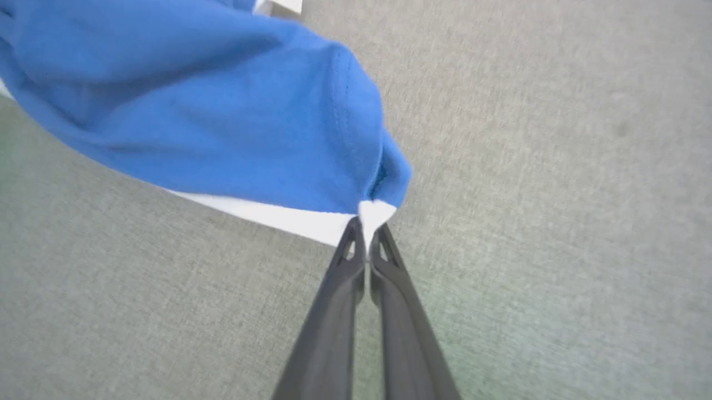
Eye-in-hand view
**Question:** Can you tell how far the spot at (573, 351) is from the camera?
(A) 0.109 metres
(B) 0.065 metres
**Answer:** (A) 0.109 metres

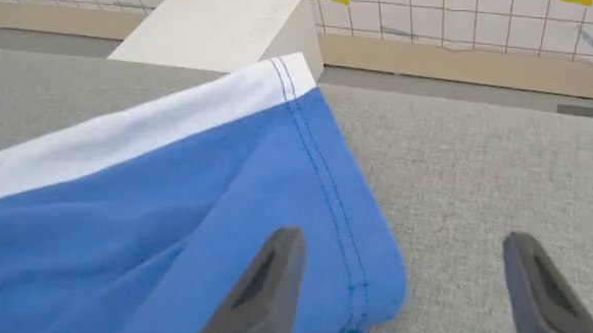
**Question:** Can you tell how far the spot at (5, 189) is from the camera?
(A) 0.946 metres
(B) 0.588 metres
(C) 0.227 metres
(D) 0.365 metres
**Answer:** (C) 0.227 metres

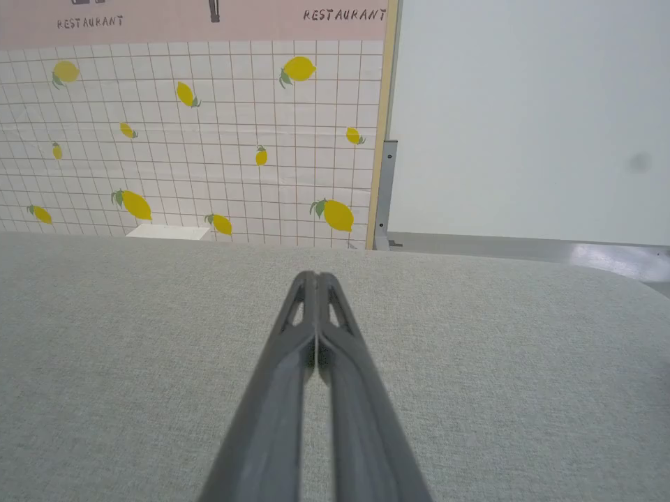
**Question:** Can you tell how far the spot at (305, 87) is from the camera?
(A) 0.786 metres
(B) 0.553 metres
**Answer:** (A) 0.786 metres

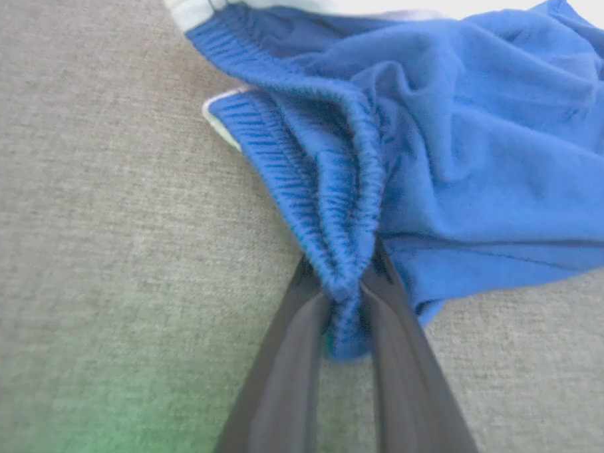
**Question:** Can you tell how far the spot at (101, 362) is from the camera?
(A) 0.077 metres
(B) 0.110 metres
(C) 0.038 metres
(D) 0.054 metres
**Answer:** (A) 0.077 metres

